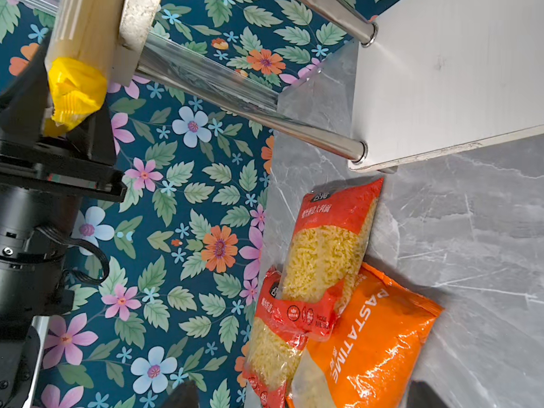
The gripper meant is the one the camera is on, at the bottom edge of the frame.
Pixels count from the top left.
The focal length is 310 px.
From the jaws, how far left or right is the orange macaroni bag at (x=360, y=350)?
Something like 7.5 cm right.

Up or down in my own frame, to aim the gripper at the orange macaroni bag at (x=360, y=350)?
The gripper should go down.

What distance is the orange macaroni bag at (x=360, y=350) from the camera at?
37.5 cm or so.

